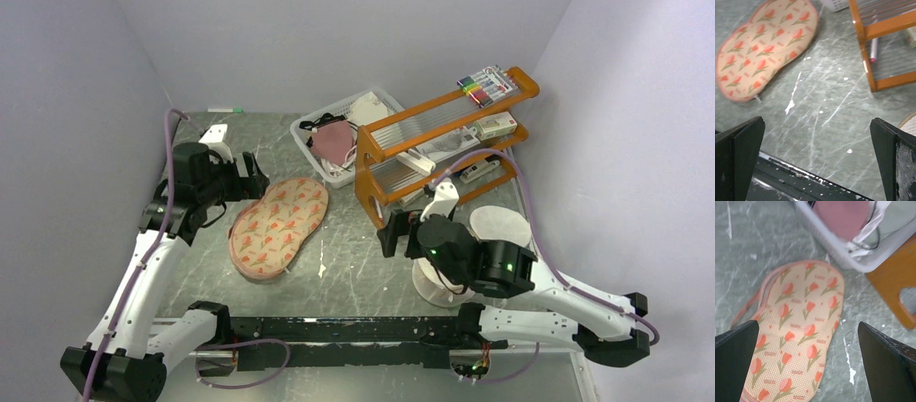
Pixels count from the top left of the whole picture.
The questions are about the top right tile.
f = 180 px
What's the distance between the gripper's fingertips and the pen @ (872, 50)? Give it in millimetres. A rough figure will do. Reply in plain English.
The Euclidean distance from the gripper fingertips to the pen @ (872, 50) is 283 mm.
